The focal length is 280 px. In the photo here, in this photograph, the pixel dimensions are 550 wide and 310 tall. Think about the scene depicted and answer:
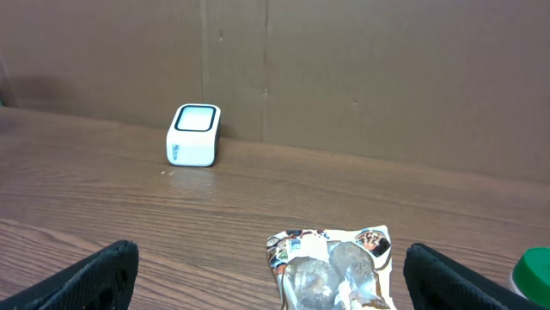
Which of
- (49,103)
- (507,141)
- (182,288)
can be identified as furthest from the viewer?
(49,103)

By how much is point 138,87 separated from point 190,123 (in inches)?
9.96

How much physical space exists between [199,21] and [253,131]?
0.26 m

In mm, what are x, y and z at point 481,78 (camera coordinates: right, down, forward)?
(376, -134, 496)

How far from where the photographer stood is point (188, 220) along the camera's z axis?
38.7 cm

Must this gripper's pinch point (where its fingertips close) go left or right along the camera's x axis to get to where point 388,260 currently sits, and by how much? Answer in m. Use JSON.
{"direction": "right", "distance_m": 0.127}

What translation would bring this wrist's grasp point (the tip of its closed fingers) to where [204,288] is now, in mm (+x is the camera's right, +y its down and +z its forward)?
(-72, 106, 196)

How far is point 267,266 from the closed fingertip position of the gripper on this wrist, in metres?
0.25

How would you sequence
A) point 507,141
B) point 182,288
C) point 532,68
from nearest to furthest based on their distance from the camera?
point 182,288
point 532,68
point 507,141

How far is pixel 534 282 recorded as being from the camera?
9.07 inches

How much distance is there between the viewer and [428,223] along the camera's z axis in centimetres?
40.6

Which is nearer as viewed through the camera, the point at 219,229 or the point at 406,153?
the point at 219,229

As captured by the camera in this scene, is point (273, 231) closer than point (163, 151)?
Yes

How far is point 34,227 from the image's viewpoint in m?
0.36

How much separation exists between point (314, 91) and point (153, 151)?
1.169ft

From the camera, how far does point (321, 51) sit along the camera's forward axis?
0.55 metres

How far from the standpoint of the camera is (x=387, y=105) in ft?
1.82

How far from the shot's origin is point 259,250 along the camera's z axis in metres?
0.34

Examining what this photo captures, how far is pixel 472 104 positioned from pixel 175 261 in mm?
564

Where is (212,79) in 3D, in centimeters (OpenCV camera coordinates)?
(-13.5, -16.7, 62.8)

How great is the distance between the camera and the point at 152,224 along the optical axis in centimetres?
37.8

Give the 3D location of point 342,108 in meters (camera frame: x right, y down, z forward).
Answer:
(0.145, -0.093, 0.579)

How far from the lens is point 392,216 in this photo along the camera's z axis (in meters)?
0.42

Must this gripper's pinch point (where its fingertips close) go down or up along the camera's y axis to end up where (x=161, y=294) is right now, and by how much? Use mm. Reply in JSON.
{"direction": "down", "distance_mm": 108}

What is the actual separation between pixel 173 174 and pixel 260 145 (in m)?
0.21

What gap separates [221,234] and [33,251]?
217 mm

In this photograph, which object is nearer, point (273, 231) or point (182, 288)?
point (182, 288)
